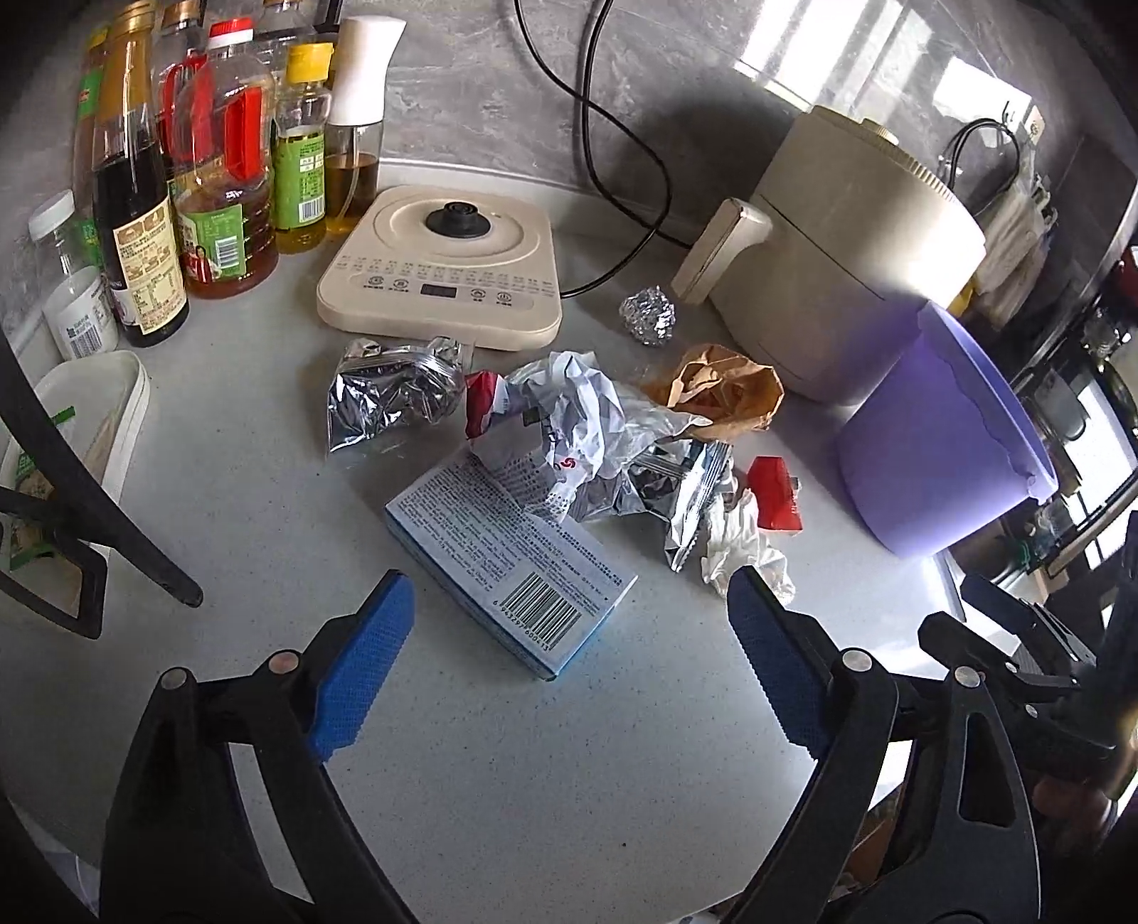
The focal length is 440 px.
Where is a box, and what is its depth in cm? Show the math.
Location: (512, 562)
Endpoints: (423, 475), (595, 634)
Size in pixels = √((595 − 423)² + (634 − 475)²) = 234 px
Real size ≈ 10.3 cm
Distance = focal length × real size / size in pixels = 440 × 10.3 / 234 = 19.4 cm
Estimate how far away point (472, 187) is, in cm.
37.4
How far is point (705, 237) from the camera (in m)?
0.334
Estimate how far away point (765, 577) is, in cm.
23.8
